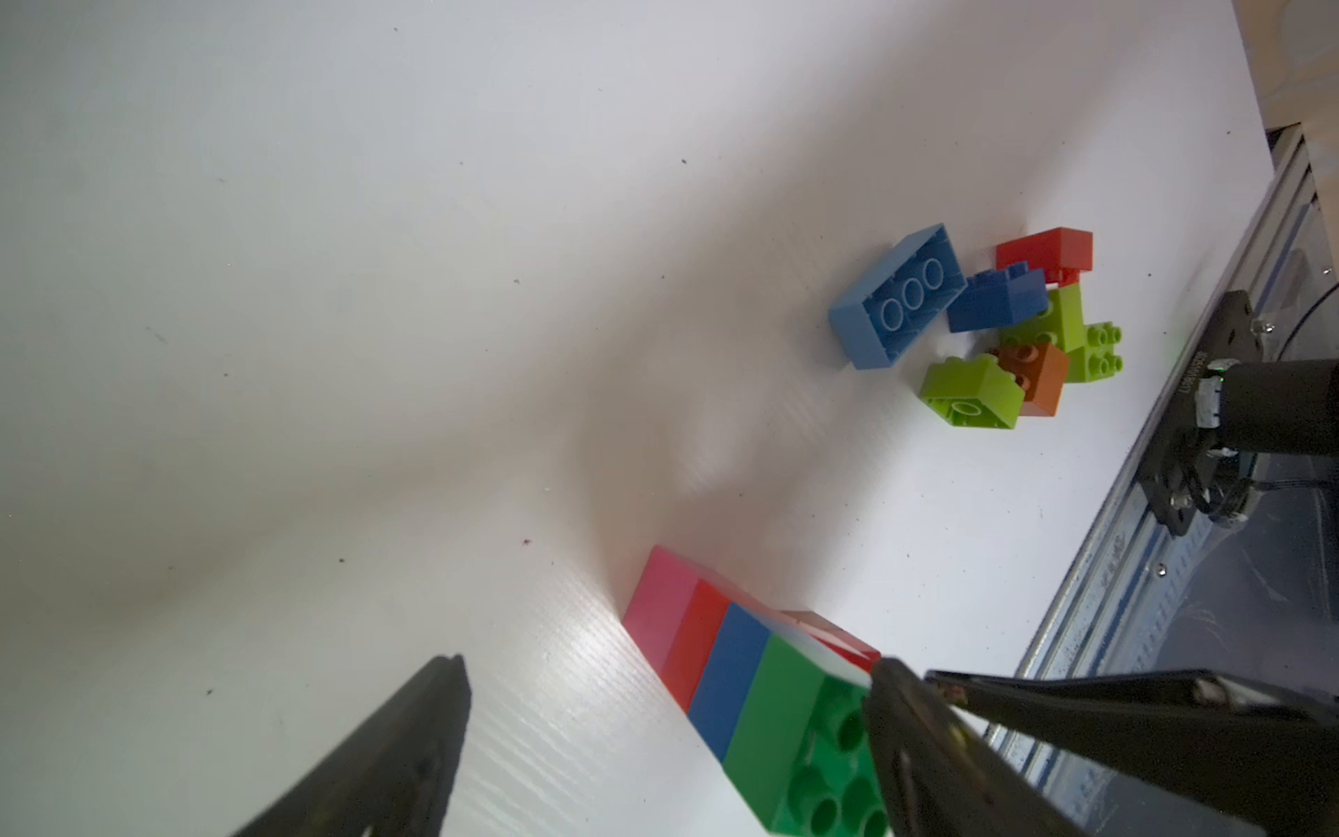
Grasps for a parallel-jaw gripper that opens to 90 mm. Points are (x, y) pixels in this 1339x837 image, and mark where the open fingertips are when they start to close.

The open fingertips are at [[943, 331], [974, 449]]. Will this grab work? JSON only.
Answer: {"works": true}

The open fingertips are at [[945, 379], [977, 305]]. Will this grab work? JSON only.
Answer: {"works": false, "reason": "finger_hits_object"}

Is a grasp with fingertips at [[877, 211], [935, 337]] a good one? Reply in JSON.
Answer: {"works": true}

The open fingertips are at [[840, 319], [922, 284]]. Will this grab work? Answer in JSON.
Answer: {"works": false, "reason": "too_narrow"}

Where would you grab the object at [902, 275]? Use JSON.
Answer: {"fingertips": [[843, 248], [915, 352]]}

